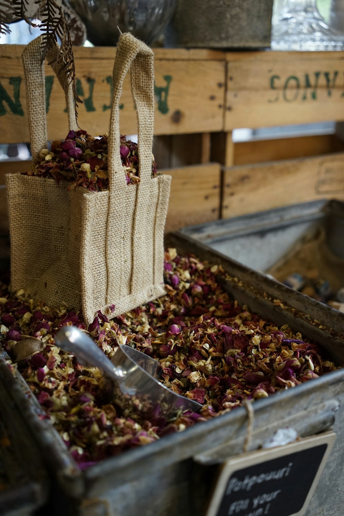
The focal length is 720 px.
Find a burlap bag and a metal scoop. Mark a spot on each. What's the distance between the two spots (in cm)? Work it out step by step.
Burlap bag: pixel (82, 219), depth ≈ 65.8 cm
Metal scoop: pixel (125, 369), depth ≈ 61.8 cm
Offset in the image plane ≈ 13.8 cm
Depth offset = 65.8 - 61.8 = 4.0 cm
Straight-line distance = √(offset in the image plane² + depth offset²) = √(13.8² + 4.0²) = 14.4 cm
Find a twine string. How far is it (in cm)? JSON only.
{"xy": [249, 424], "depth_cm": 55.8}
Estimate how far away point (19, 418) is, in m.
0.568
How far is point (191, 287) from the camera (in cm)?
81.9
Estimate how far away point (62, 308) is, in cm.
70.9
